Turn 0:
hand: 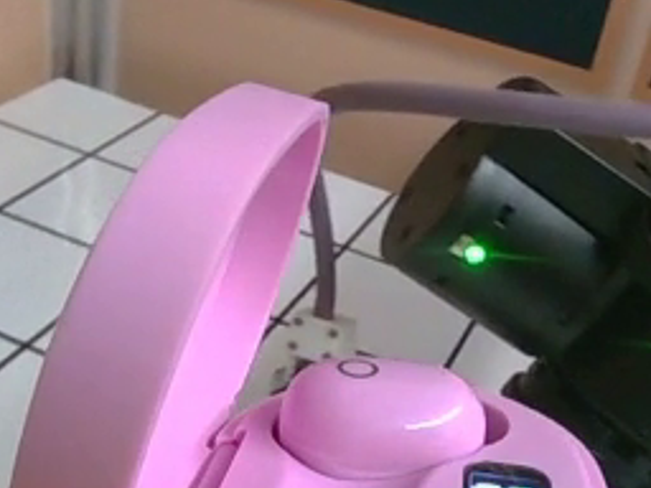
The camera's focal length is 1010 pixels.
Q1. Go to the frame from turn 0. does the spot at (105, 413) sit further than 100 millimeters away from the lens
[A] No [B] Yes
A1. [A] No

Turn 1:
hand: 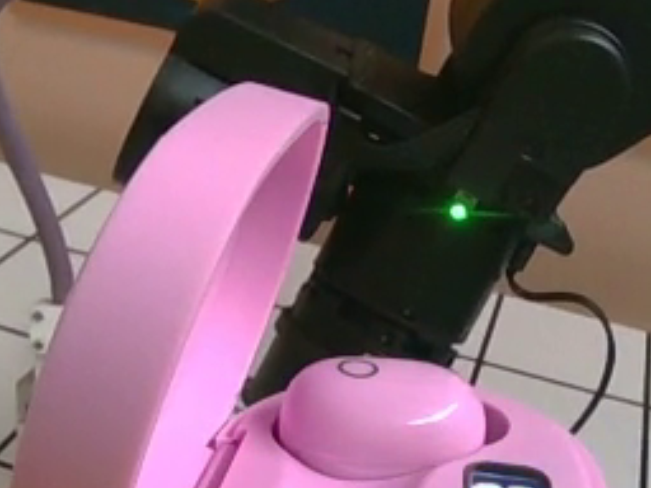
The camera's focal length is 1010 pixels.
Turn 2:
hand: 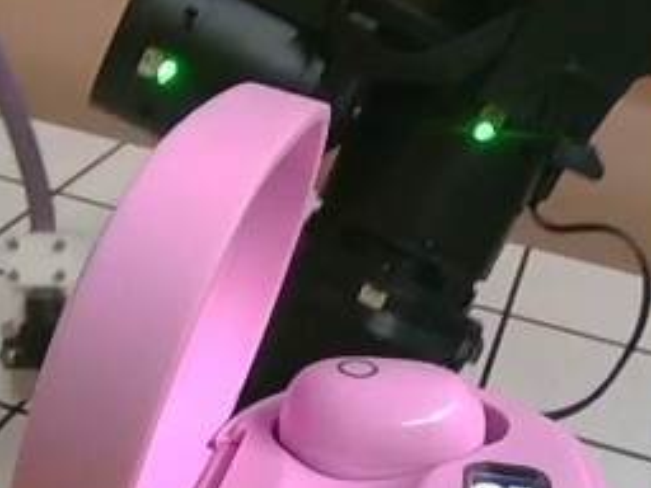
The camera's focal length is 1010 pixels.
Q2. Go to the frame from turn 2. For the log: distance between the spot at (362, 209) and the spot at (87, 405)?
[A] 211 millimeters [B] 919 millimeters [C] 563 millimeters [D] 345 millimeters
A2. [A] 211 millimeters

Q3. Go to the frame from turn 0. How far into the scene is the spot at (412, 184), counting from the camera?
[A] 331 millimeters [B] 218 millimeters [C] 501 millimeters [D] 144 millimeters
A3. [A] 331 millimeters

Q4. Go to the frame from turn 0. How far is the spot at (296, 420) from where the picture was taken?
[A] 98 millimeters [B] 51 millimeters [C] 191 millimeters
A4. [A] 98 millimeters

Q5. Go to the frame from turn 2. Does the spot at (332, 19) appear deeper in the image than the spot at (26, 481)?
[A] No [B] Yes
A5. [B] Yes

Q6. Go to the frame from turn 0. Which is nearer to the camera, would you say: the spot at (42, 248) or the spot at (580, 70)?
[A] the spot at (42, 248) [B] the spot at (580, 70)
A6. [A] the spot at (42, 248)

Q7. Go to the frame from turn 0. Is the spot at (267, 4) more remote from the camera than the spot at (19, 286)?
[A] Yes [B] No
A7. [A] Yes

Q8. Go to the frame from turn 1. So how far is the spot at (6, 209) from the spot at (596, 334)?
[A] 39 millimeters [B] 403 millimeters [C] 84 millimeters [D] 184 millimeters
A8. [B] 403 millimeters

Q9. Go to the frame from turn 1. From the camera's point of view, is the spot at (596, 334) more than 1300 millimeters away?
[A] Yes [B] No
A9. [B] No

